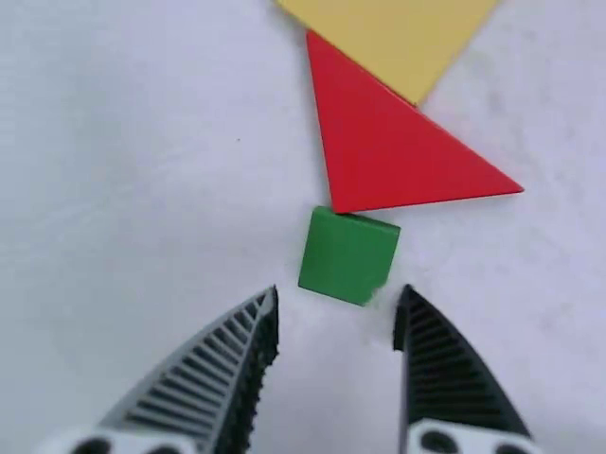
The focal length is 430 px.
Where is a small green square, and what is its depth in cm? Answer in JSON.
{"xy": [347, 256], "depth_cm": 16.3}
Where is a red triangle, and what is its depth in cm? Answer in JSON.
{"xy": [393, 152], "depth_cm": 15.2}
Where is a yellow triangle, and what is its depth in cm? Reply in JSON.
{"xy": [393, 32], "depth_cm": 14.0}
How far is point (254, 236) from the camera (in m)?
0.184
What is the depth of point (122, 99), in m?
0.182
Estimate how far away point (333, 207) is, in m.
0.162
